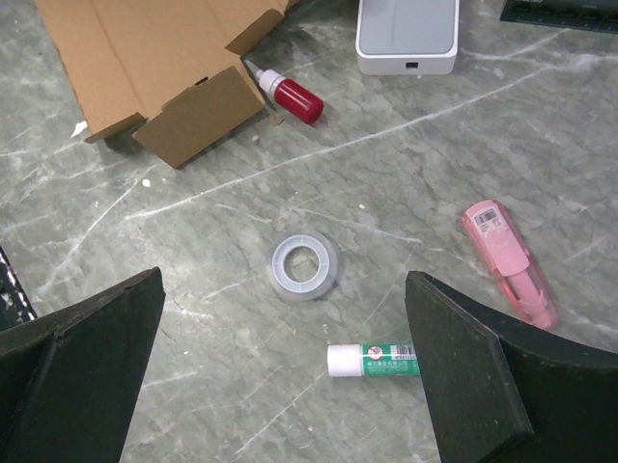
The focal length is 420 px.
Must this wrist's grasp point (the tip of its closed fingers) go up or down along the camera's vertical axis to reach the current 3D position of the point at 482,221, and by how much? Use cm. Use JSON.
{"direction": "up", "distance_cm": 2.4}

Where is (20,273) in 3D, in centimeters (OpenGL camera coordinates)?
(-23.7, -3.4, -33.6)

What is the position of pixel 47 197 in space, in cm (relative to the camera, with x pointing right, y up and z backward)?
(-22.1, 2.9, -34.6)

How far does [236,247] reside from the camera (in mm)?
307

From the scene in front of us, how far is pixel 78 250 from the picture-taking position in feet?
1.085

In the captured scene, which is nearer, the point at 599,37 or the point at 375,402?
the point at 375,402

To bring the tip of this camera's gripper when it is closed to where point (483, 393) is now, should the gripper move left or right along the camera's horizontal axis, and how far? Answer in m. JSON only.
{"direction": "right", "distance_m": 0.045}

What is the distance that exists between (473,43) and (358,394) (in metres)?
0.261

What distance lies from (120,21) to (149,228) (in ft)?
0.648

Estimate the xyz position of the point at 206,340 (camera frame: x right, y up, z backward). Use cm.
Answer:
(-7.3, -7.7, -29.7)

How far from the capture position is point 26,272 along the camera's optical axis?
335 mm

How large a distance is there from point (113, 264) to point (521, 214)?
11.72 inches

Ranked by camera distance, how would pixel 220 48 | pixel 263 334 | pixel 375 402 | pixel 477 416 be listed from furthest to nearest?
pixel 220 48
pixel 263 334
pixel 375 402
pixel 477 416

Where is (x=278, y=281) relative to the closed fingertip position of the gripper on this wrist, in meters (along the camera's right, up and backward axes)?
(-0.012, -0.016, -0.139)

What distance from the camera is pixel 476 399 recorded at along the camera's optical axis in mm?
91

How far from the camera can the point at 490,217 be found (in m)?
0.266

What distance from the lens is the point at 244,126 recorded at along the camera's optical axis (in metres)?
0.326

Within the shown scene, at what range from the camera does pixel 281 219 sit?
0.305 meters

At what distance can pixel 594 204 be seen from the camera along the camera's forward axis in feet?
0.885

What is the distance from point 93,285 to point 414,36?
0.302 m

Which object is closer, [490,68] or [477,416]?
[477,416]

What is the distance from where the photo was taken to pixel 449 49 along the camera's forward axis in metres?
0.285

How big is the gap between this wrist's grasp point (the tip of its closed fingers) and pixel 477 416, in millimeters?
77

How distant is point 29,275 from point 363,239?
271 millimetres

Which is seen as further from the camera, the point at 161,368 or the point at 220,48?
the point at 220,48

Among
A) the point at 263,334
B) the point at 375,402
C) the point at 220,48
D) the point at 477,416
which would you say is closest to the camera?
the point at 477,416

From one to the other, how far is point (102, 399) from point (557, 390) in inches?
3.92
